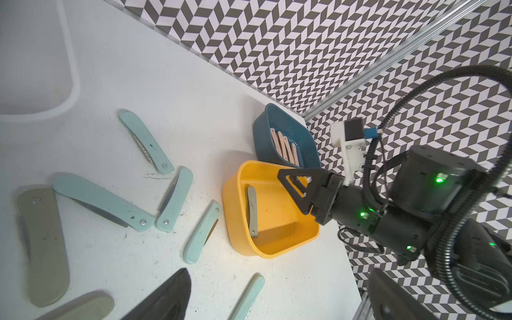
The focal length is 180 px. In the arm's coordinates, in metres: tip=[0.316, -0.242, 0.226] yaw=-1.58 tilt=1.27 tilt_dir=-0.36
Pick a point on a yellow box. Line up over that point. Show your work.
Yellow box: pixel (287, 229)
Where the gripper would land: (138, 296)
Error right in the image ≈ 0.276 m
Error up in the image ≈ 0.148 m
Image right, in the arm's axes = (cos(yaw), sin(yaw)) = (cos(-1.58), sin(-1.58)) = (-0.009, -1.000)
Image up, in the arm's axes = (-sin(yaw), cos(yaw)) = (1.000, -0.009)
Move = error right × image right + error up × image up = 0.276 × (-0.009, -1.000) + 0.148 × (1.000, -0.009) = (0.146, -0.277) m
Goal = tip + move = (0.316, -0.242) + (0.146, -0.277) = (0.462, -0.519) m
Length of the move = √(0.146² + (-0.277)²) = 0.313 m
Lined up to begin with (within 0.02 m)? 0.313 ≥ 0.02, so no
